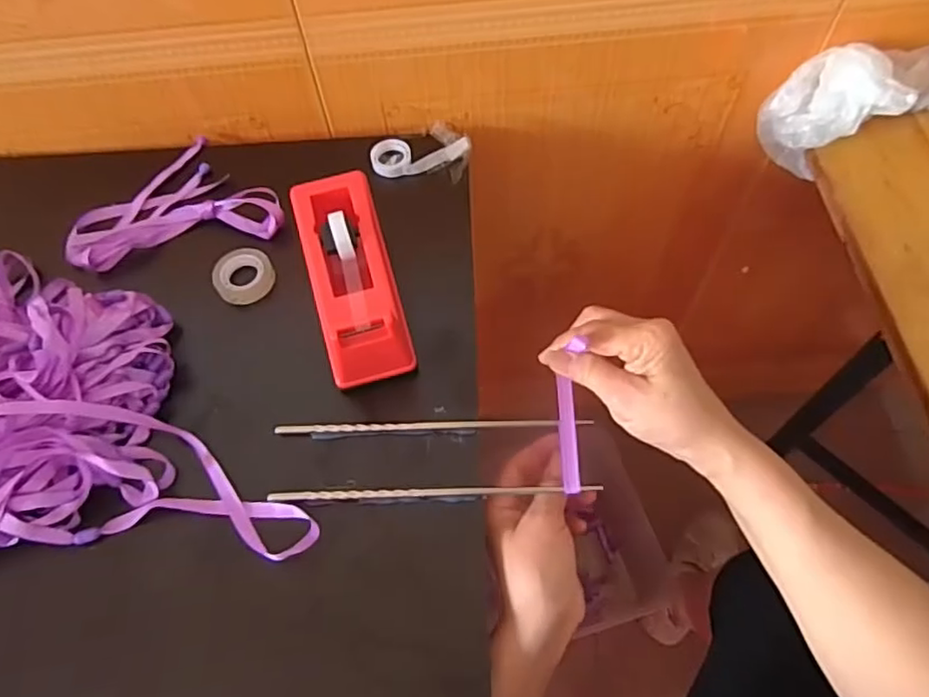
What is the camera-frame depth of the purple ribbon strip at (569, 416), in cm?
43.1
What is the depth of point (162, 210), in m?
0.539
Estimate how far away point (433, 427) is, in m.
0.452
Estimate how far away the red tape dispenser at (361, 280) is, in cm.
48.2
